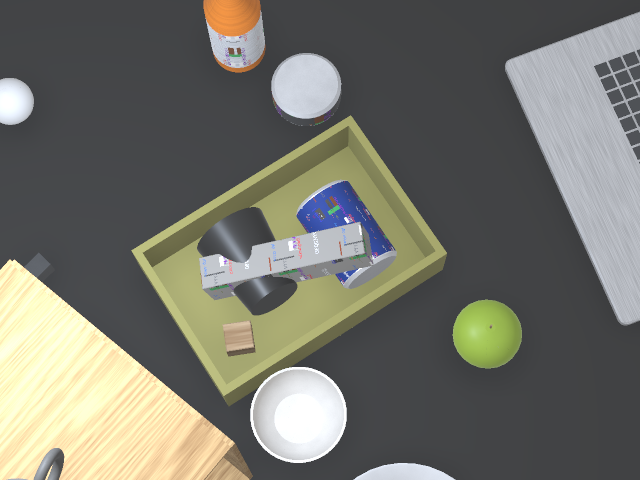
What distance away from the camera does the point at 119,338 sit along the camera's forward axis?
1679 mm

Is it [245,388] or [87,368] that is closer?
[87,368]

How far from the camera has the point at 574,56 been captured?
1754 mm

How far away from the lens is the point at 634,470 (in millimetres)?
1630

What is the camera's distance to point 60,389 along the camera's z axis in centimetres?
136.8

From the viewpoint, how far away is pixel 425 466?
1.614 meters

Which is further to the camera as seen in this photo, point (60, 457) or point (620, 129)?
point (620, 129)

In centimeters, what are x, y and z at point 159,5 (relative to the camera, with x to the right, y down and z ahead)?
(-20.2, -29.5, 179.2)

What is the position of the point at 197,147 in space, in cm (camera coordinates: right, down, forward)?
(-15.0, -11.3, 174.1)

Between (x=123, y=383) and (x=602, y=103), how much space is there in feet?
2.346

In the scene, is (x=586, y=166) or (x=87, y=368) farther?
(x=586, y=166)

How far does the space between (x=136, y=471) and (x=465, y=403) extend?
1.510ft

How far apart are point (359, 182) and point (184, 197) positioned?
212 millimetres

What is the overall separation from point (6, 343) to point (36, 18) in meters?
0.559

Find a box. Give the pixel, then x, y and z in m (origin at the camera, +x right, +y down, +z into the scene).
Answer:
[290,259], at (-0.033, 0.022, 1.598)

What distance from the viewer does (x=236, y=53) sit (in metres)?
1.709

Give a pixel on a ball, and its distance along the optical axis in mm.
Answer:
(15, 101), 1705 mm

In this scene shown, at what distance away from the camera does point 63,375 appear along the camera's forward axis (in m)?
1.372

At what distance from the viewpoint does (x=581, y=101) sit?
1738 millimetres
